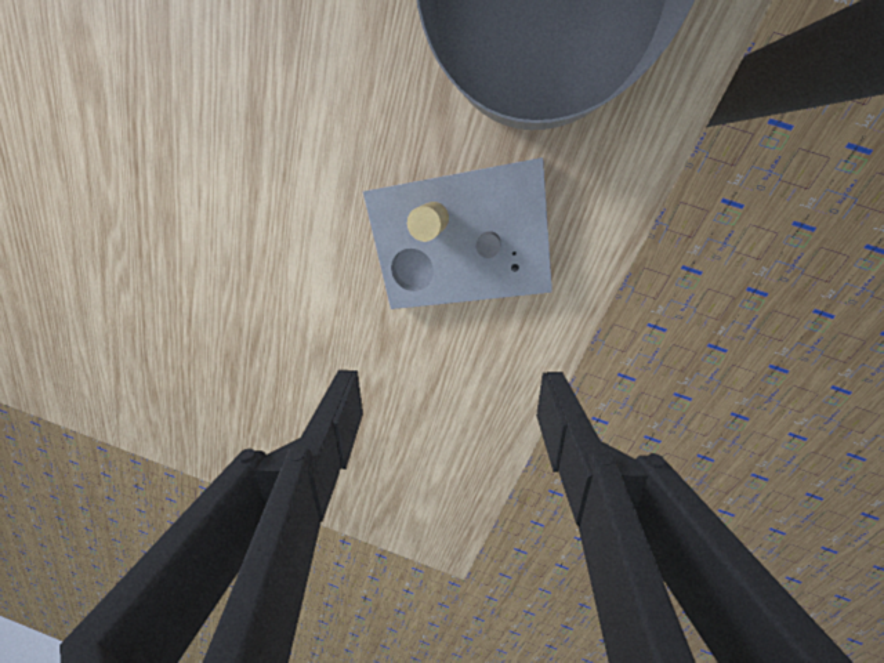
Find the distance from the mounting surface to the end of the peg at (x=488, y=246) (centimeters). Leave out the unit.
1.7

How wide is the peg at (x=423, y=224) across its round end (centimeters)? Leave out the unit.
3.2

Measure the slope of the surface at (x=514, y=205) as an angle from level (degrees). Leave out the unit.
0

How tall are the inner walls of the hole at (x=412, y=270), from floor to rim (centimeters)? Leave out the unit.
1.6

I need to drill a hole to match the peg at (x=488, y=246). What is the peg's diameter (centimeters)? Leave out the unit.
2.4

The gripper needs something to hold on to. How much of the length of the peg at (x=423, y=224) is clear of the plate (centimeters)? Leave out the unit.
4.7

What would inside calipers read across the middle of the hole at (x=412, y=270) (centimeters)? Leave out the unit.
4.9

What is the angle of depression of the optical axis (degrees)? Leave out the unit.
64

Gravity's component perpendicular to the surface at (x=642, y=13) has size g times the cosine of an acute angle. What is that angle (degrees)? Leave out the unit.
0

